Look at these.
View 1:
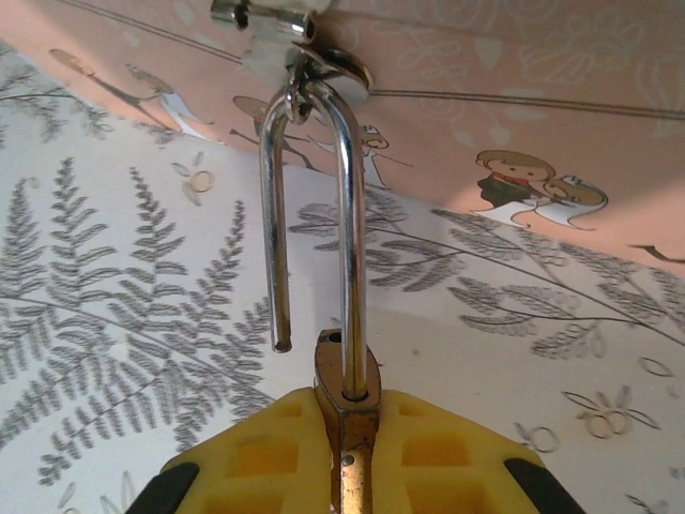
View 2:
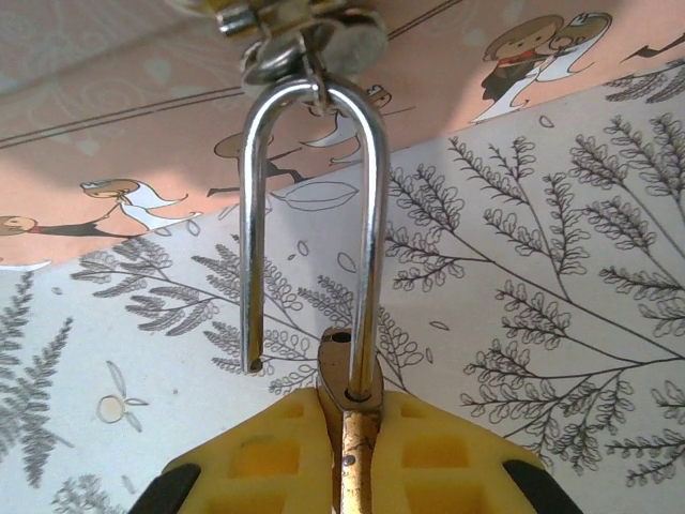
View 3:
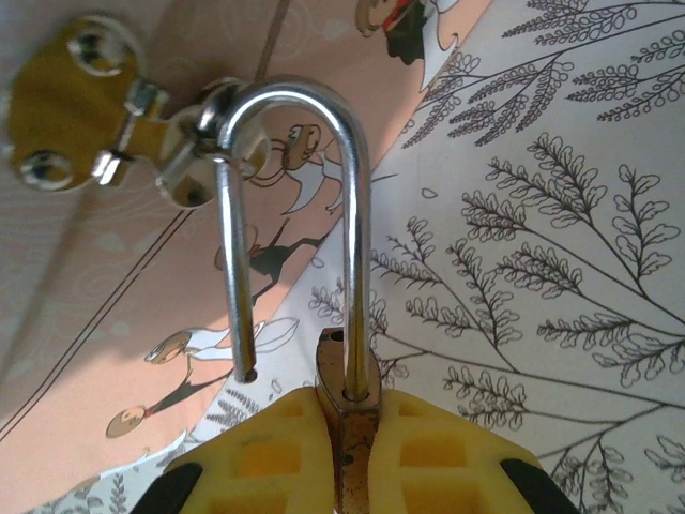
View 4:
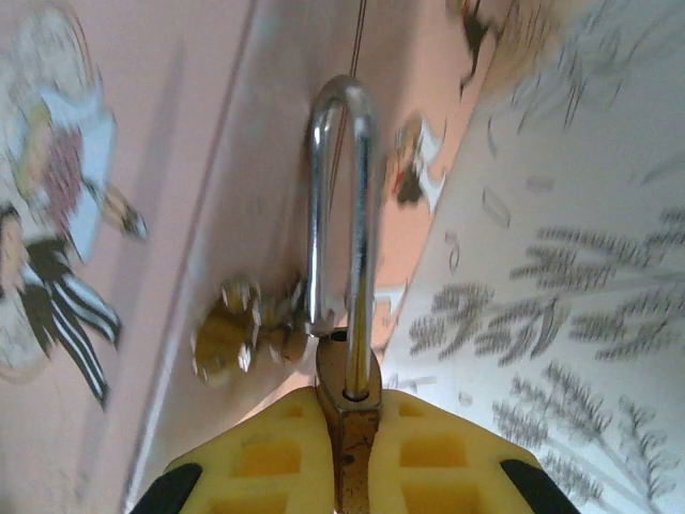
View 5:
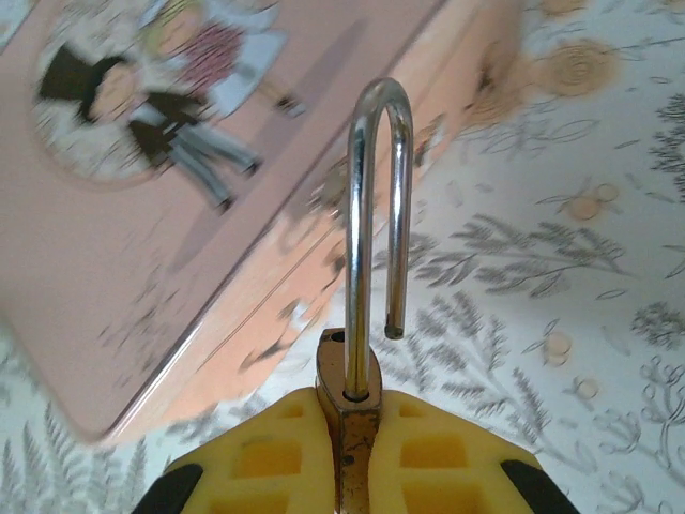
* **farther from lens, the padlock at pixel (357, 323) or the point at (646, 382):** The point at (646, 382)
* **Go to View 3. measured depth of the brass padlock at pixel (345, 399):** 77 mm
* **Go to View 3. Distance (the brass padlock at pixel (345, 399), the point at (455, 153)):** 64 mm
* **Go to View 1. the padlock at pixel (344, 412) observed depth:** 76 mm
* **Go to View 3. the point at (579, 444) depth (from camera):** 87 mm
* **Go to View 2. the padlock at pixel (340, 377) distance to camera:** 85 mm
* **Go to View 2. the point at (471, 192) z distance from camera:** 111 mm
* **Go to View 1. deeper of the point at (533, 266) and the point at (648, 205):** The point at (533, 266)
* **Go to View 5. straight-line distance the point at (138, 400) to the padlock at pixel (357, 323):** 95 mm
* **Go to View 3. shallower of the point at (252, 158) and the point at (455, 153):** The point at (252, 158)
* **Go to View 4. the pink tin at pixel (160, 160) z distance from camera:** 80 mm
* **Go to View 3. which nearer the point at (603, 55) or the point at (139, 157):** The point at (139, 157)
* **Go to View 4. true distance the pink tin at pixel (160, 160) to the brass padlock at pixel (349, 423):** 61 mm
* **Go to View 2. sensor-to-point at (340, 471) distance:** 79 mm
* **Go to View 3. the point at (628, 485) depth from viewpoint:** 82 mm
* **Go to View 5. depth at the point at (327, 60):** 136 mm
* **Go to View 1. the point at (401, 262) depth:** 114 mm
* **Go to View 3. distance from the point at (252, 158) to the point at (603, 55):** 77 mm
